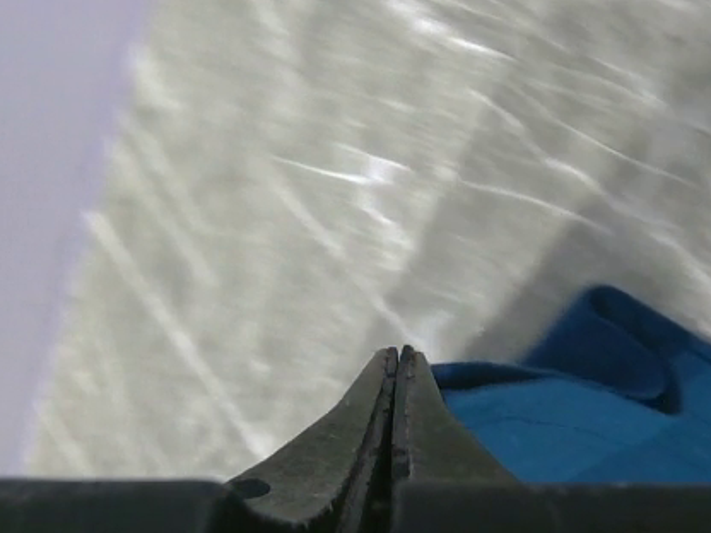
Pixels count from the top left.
How far away does the point at (158, 41) sit from the point where this was shot? Give it in centimeters. Answer in JSON. Answer: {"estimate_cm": 32.5}
Please identify which of the point at (43, 357) and the point at (175, 193) is nearest the camera. Answer in JSON. Answer: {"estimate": "point at (175, 193)"}
Is the camera more than 18 cm away from the point at (457, 342)? Answer in JSON. Answer: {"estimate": true}
I want to know how far the point at (205, 77) is from the camera. Give it in centimeters. Answer in JSON. Answer: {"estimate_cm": 31.4}
Estimate the distance from the camera to the point at (110, 520). Give it in centimeters. Answer in JSON. Answer: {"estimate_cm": 3.4}
Work out how far the point at (523, 48) is from the camera's viewpoint. Give it in centimeters. Answer in JSON. Answer: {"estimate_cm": 22.9}
What distance is there between the point at (175, 193) and the point at (158, 41)? Give it in centimeters. Answer in JSON. Answer: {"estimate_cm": 7.1}
Measure how far the point at (110, 520) and the point at (457, 342) are from each other. Give it in centimeters. Answer in JSON. Answer: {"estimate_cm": 24.1}
